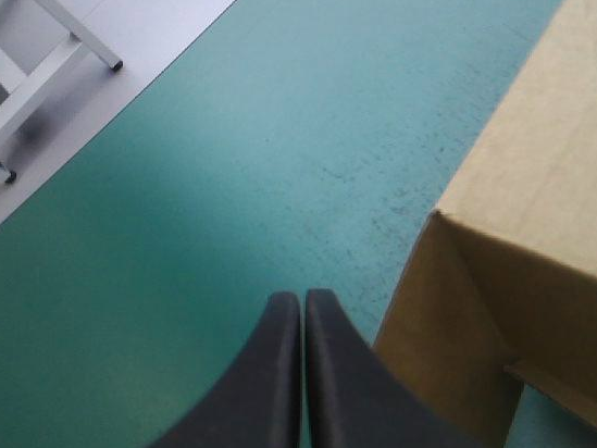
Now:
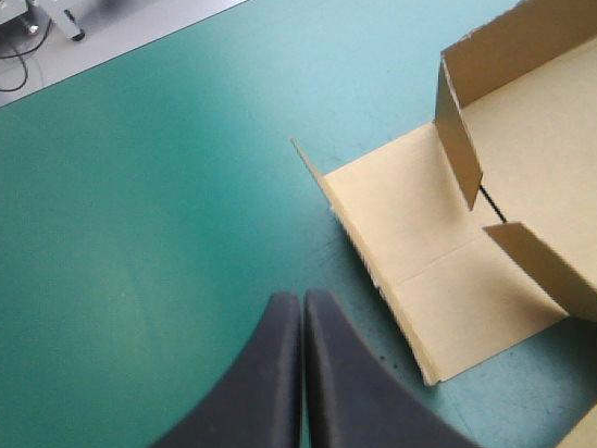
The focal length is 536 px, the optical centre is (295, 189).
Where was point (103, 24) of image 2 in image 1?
[32, 156]
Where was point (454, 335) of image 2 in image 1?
hidden
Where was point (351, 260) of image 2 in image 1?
hidden
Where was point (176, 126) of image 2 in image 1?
[80, 266]
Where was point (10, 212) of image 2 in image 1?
out of view
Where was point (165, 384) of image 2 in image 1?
out of view
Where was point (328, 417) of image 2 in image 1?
on the gripper
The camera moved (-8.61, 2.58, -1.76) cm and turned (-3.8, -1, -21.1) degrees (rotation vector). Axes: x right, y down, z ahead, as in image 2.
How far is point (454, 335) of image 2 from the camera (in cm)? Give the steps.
Match in image 1: hidden, so can't triangulate
Depth by eye ≈ 39.0 cm
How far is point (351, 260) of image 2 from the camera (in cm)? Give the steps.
Match in image 1: hidden, so can't triangulate
Depth by eye ≈ 43.8 cm
